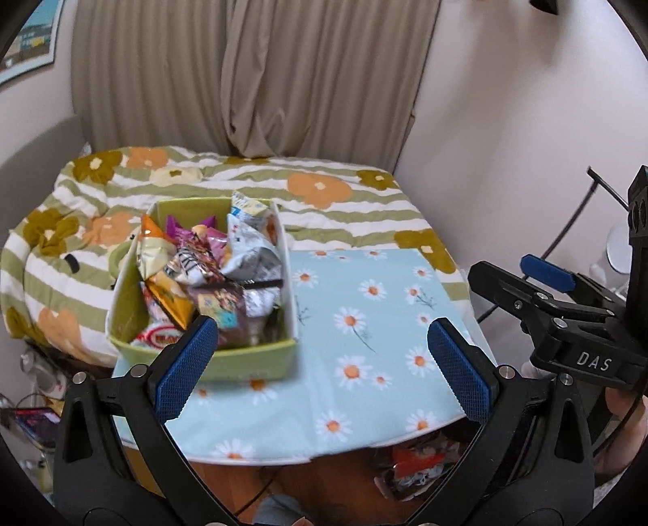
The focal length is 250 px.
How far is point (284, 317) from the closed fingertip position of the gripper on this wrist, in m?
0.21

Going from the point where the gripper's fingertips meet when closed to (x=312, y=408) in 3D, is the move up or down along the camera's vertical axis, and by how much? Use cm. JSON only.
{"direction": "down", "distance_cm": 20.2}

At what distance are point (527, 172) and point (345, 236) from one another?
785mm

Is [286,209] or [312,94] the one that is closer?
[286,209]

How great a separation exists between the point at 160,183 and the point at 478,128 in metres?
1.52

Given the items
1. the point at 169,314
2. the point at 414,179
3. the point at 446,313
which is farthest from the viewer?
the point at 414,179

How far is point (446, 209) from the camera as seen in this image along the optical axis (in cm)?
118.7

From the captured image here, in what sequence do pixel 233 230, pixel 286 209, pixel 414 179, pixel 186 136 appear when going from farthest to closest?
pixel 414 179, pixel 186 136, pixel 286 209, pixel 233 230

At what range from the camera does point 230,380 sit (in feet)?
1.07

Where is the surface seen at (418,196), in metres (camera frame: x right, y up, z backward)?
(0.582, 0.329, -1.423)

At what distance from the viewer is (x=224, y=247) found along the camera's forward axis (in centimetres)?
38.3

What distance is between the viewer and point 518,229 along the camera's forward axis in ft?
2.48

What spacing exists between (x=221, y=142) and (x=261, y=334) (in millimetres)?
1345

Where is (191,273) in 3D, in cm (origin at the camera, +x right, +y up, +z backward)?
(-18.2, -3.3, -31.1)

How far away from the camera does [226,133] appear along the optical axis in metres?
1.24

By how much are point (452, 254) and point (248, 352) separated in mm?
1152

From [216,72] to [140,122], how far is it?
1.806 ft

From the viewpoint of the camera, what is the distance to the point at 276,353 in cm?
29.3

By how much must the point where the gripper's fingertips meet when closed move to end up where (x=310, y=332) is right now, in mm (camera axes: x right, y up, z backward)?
(-22, -109, -291)

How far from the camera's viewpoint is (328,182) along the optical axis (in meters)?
1.17

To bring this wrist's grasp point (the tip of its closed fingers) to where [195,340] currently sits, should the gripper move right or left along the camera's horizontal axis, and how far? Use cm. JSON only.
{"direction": "left", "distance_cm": 5.5}

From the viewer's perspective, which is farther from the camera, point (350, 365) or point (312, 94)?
point (312, 94)

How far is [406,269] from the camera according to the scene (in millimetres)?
587

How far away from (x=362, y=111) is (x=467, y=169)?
76.8 centimetres

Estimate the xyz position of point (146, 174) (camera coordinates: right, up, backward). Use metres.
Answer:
(-0.879, 0.378, -0.968)

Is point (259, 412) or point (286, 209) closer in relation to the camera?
point (259, 412)

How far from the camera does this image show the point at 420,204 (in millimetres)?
1413
